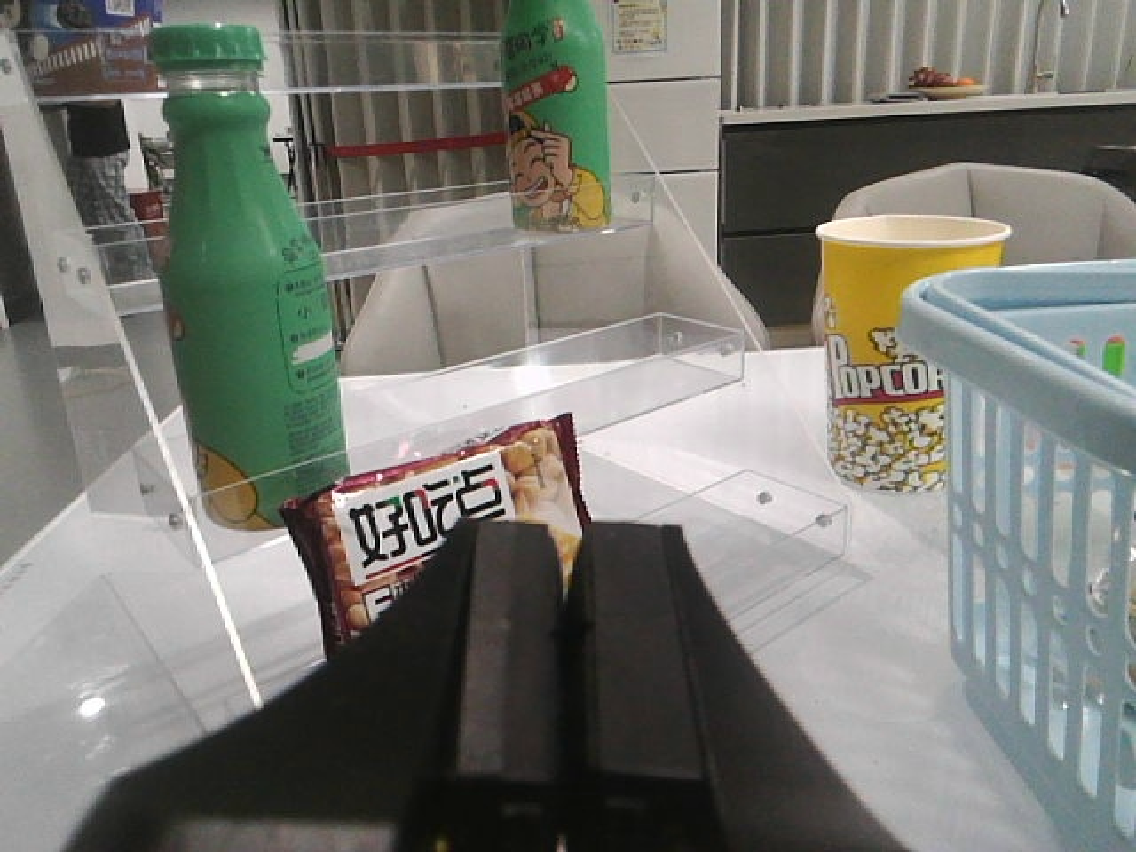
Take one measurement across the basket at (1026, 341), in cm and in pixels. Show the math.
Real size ≈ 21.2 cm
Edges: (1017, 268), (1017, 765)
Size in the image = 765 − 268 = 497 px
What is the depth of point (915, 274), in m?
0.541
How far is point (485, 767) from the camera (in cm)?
7.1
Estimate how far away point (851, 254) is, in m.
0.559
